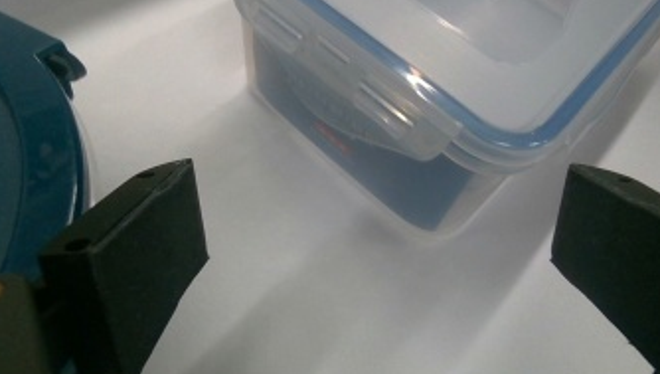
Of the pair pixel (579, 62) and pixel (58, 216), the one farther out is pixel (579, 62).
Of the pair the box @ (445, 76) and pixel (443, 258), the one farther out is pixel (443, 258).
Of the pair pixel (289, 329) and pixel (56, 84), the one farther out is pixel (289, 329).
